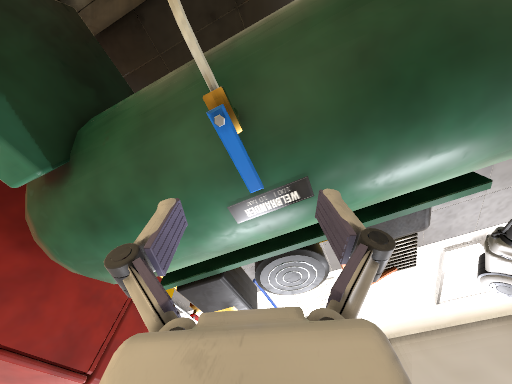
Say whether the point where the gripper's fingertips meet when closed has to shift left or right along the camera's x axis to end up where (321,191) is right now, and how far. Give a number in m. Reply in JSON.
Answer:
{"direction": "right", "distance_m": 0.049}

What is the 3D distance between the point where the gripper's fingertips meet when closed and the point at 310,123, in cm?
14.2

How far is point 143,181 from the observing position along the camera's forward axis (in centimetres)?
26.2

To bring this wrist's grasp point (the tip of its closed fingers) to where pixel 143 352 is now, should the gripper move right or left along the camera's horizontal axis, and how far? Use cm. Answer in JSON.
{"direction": "left", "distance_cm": 2.3}

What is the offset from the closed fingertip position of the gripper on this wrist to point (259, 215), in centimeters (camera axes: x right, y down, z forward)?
(0.9, 2.4, 14.0)

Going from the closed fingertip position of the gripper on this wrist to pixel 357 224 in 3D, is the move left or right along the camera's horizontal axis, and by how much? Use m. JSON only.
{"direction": "right", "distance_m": 0.057}

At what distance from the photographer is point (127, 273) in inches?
3.37

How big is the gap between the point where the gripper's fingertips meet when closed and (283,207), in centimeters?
14.5

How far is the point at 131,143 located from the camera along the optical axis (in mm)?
265

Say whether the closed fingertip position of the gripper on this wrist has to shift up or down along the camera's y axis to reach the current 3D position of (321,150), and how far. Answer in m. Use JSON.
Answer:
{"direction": "up", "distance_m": 0.062}

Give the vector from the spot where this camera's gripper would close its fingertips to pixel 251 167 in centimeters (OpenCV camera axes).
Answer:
(-0.1, -3.5, 4.8)

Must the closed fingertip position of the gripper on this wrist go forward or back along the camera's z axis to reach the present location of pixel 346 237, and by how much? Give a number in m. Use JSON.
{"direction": "back", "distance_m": 0.041}

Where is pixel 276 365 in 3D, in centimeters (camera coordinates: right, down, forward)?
(0.5, 3.9, 4.2)

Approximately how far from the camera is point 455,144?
9.02 inches

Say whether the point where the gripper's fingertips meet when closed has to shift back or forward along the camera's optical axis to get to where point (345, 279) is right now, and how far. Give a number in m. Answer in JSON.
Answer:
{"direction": "back", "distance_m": 0.063}

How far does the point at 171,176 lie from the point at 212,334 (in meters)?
0.24

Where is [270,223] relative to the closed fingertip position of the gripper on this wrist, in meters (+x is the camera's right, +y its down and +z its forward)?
(0.027, 0.040, 0.163)

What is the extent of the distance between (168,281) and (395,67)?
0.60 m

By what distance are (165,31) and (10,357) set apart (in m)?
0.85

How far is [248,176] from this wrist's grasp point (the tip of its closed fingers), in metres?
0.06
